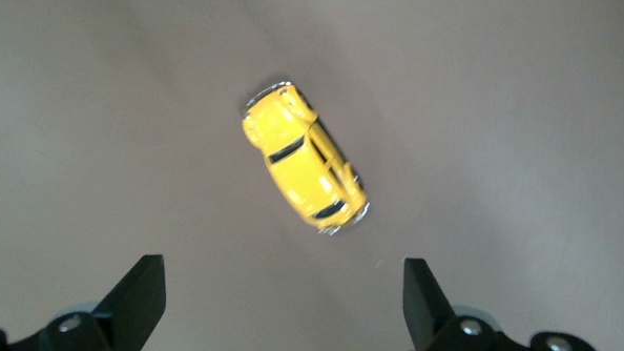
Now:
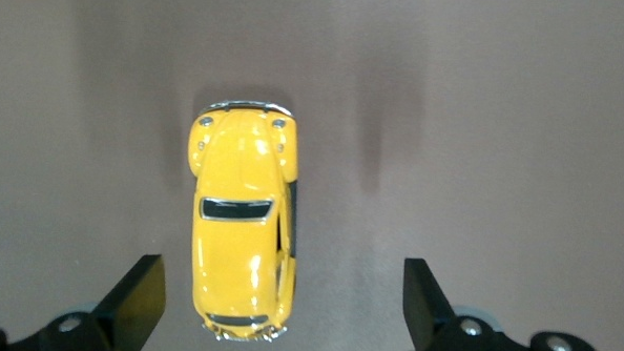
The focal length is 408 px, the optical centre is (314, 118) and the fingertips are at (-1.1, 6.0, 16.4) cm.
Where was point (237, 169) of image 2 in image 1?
[276, 129]
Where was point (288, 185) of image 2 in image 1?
[313, 123]
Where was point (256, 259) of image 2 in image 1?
[320, 174]
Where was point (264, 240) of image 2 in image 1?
[313, 159]
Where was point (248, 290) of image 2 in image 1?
[326, 193]
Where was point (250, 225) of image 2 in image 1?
[298, 154]
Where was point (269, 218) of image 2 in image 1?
[306, 144]
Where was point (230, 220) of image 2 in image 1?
[287, 157]
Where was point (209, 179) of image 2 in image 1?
[265, 144]
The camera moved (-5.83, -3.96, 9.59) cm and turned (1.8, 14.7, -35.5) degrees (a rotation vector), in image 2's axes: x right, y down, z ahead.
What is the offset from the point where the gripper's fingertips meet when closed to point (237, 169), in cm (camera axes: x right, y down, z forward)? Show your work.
Same point in image 1: (276, 129)
Lens distortion: small
Without the rotation = (276, 129) rotated by (-1.8, -14.7, 35.5) degrees = (169, 84)
Shift in y = 84 - 169 = -85 px
Pixels from centre = 84 - 118 = -34 px
Depth = (focal length · move down - pixels from centre · move ahead) / shift = (408 · (-3.96) - (-34) · 9.59) / (-85) = (-1615.68 - (-326.06)) / (-85) = -1289.62 / (-85) = 15.2 cm
Right of the camera = (x - centre x) · depth / focal length = (237 - 314) · 15.2 / 408 = -2.9 cm
Down from the camera = (y - centre y) · depth / focal length = (169 - 118) · 15.2 / 408 = 1.9 cm
Offset = (right, down, depth) - fingertips = (-2.9, 1.9, 15.2) - (-1.1, 6.0, 16.4) = (-1.8, -4.1, -1.2) cm
Between the fingers? no
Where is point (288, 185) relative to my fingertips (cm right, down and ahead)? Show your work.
Same point in image 1: (313, 123)
Lens distortion: small
Without the rotation = (313, 123) rotated by (-1.8, -14.7, 35.5) degrees = (206, 102)
Shift in y = 102 - 185 = -83 px
Pixels from centre = 102 - 118 = -16 px
Depth = (focal length · move down - pixels from centre · move ahead) / shift = (408 · (-3.96) - (-16) · 9.59) / (-83) = (-1615.68 - (-153.44)) / (-83) = -1462.24 / (-83) = 17.6 cm
Right of the camera = (x - centre x) · depth / focal length = (288 - 314) · 17.6 / 408 = -1.1 cm
Down from the camera = (y - centre y) · depth / focal length = (185 - 118) · 17.6 / 408 = 2.9 cm
Offset = (right, down, depth) - fingertips = (-1.1, 2.9, 17.6) - (-1.1, 6.0, 16.4) = (0.0, -3.1, 1.2) cm
Between the fingers? no
